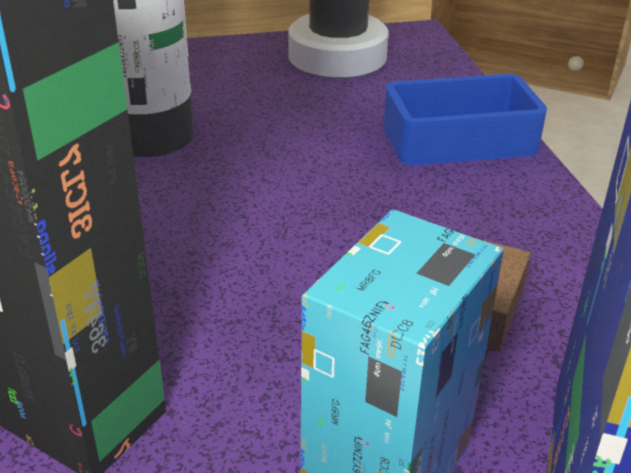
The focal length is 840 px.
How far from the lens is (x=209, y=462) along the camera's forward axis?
0.440 m

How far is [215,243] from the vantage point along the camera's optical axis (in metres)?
0.597

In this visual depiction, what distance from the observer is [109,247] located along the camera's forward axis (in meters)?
0.376

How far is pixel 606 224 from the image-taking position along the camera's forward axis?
0.383 meters

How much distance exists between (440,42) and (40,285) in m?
0.637

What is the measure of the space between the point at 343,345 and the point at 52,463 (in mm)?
190

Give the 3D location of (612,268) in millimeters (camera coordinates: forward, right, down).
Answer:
(325, 113, 12)

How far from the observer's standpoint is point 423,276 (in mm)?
355

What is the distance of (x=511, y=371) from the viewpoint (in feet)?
1.637

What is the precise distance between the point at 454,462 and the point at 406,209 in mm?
243

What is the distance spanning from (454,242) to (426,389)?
70mm

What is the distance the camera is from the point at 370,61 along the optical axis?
81.7 centimetres

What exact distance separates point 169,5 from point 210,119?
0.136 meters

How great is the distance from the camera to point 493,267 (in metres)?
0.368

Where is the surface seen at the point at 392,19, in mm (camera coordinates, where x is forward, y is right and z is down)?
(993, 91, -256)

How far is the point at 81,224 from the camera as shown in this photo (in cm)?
35.5

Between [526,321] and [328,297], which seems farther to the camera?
[526,321]

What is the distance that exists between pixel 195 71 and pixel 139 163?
0.591ft

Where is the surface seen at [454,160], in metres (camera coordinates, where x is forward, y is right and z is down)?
(0.693, 0.113, -0.062)
